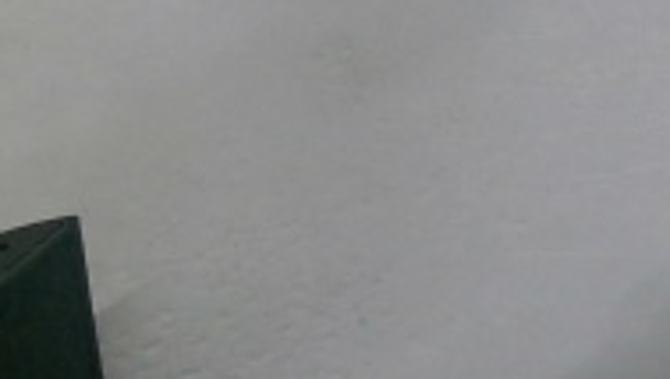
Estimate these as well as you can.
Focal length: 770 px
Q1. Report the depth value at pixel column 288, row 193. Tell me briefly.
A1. The depth of pixel column 288, row 193 is 11.3 cm.

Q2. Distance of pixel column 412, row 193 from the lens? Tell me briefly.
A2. In this image, the depth of pixel column 412, row 193 is roughly 11.2 cm.

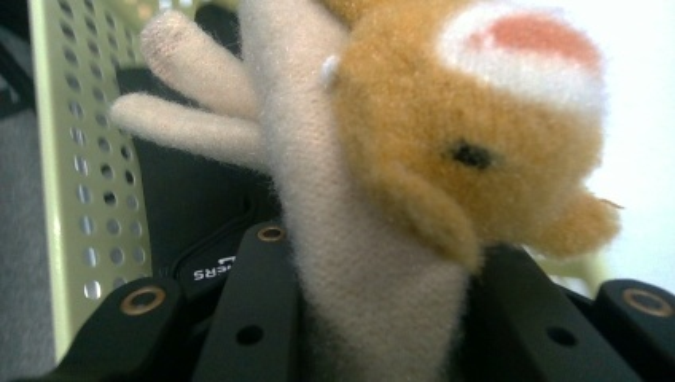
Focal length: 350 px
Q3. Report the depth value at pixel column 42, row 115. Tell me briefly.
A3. The depth of pixel column 42, row 115 is 15.9 cm.

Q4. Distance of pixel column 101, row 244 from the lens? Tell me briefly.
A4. In this image, the depth of pixel column 101, row 244 is roughly 16.6 cm.

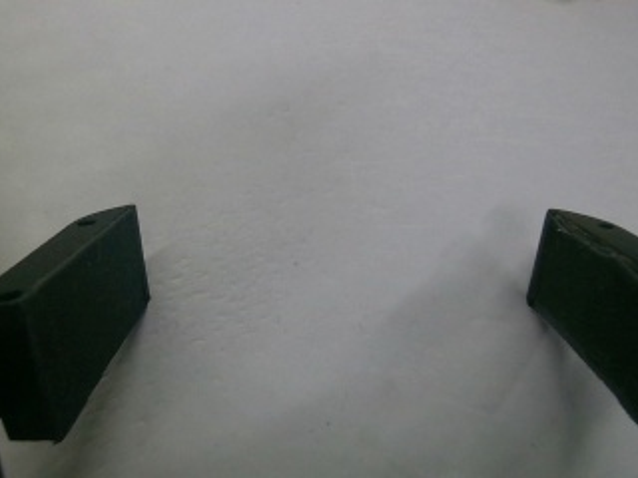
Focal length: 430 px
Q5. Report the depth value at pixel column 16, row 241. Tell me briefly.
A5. The depth of pixel column 16, row 241 is 10.3 cm.

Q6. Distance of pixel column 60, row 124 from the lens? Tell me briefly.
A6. In this image, the depth of pixel column 60, row 124 is roughly 11.7 cm.

